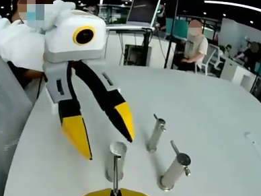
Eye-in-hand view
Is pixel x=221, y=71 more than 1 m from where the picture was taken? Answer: Yes
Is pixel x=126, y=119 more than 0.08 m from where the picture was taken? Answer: Yes
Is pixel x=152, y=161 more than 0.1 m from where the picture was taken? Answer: Yes
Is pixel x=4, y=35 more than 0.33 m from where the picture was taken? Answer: No
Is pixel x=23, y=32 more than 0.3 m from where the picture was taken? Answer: No
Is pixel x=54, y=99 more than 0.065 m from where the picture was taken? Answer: Yes
